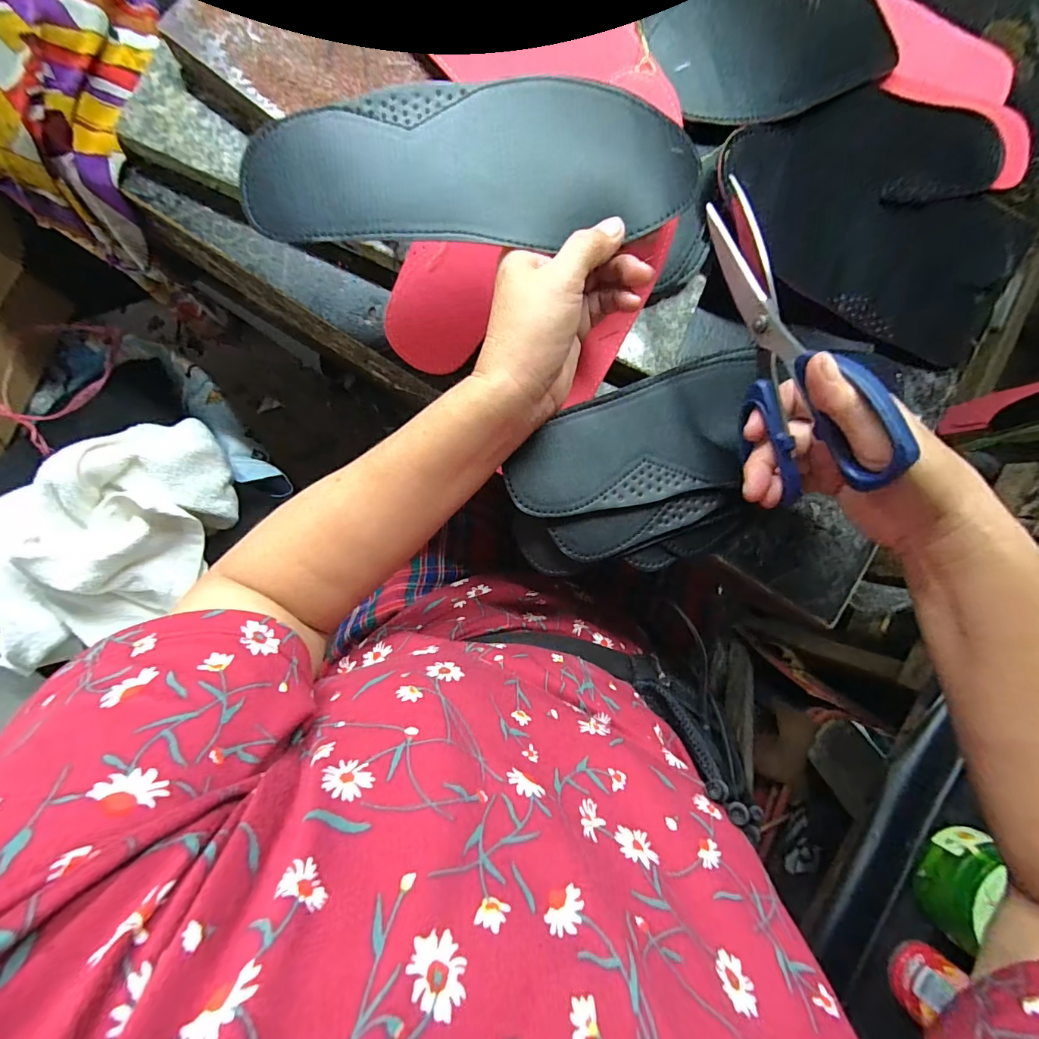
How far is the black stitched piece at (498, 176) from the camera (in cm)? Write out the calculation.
Edge pixels: (241, 165), (700, 165)
Real span across the view ≈ 25.1 cm
Span in the image = 700 - 241 = 459 px
Focal length ≈ 440 px
Depth = focal length × real span / span in the image = 440 × 25.1 / 459 = 24.1 cm
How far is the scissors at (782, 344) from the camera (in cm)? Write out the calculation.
Edge pixels: (732, 175), (849, 486)
Real span across the view ≈ 19.2 cm
Span in the image = √((849 - 732)² + (486 - 175)²) = 332 px
Depth = focal length × real span / span in the image = 440 × 19.2 / 332 = 25.4 cm
